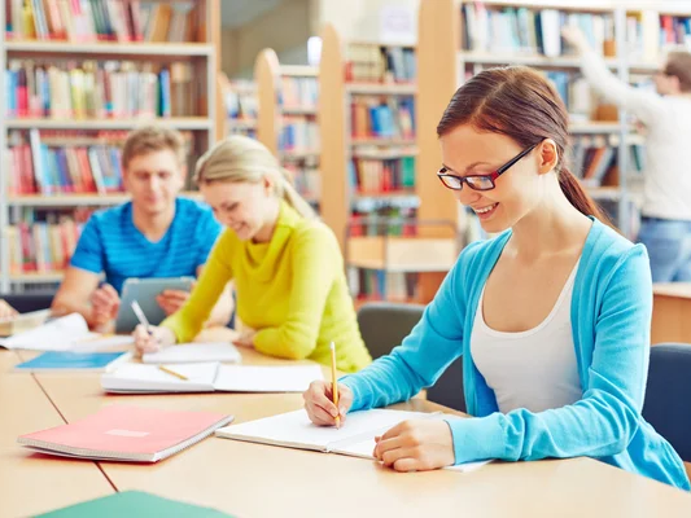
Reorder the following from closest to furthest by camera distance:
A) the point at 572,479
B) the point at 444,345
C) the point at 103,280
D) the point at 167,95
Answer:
the point at 572,479, the point at 444,345, the point at 103,280, the point at 167,95

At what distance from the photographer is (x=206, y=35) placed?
4.28m

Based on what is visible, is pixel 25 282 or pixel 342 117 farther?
pixel 342 117

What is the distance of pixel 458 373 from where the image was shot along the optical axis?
1972 millimetres

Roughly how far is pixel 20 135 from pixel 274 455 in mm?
3454

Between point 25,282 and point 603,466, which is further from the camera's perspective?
point 25,282

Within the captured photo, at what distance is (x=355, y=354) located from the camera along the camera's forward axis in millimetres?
2280

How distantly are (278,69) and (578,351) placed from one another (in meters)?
6.46

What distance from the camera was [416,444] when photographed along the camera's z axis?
115cm

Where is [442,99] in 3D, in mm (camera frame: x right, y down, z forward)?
(561, -925, 5264)

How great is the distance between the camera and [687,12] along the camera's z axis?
19.7 feet

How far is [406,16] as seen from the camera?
7.64 meters

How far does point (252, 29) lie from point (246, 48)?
299mm

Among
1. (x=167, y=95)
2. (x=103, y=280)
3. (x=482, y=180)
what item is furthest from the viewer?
(x=167, y=95)

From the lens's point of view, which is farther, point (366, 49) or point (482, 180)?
point (366, 49)

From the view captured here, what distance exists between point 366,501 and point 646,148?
13.6ft

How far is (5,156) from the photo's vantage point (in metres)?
4.16

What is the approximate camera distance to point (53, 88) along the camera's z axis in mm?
4201

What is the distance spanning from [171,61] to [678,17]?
354 centimetres

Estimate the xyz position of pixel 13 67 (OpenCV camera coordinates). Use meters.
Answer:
(-1.55, -0.89, 4.22)

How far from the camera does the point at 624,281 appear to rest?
1328 millimetres

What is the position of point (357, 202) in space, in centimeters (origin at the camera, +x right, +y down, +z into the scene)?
(9, -43, 691)

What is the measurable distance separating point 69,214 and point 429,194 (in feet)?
7.02
